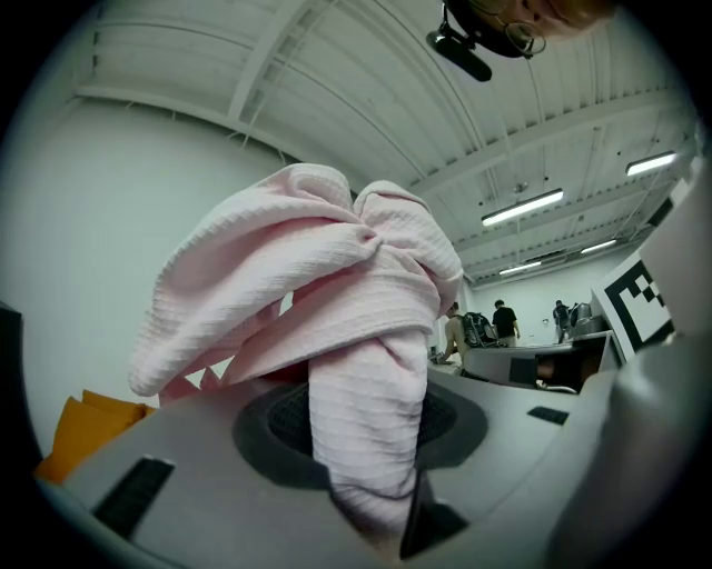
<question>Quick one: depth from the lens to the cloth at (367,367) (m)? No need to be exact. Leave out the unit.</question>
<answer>0.06</answer>
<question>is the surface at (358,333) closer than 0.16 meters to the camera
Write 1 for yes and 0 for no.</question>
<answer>1</answer>
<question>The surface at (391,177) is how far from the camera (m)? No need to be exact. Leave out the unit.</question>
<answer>1.59</answer>
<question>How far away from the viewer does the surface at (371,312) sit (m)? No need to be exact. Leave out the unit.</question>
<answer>0.07</answer>
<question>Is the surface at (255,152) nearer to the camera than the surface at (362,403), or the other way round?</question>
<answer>surface at (362,403)</answer>
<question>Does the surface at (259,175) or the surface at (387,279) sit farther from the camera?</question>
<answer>surface at (259,175)</answer>
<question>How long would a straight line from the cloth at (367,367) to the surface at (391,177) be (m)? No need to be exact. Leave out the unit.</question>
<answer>1.94</answer>
